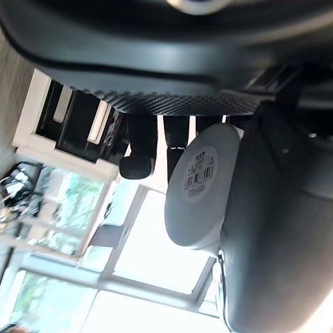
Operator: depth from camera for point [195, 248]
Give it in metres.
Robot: 0.083 m
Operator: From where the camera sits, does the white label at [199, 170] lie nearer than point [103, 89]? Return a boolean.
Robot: False
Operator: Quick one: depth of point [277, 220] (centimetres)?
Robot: 4.7 cm
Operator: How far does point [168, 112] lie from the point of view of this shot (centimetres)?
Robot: 10.4 cm
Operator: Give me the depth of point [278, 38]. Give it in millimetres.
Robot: 39 mm
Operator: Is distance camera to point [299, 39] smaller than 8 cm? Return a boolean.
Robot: True
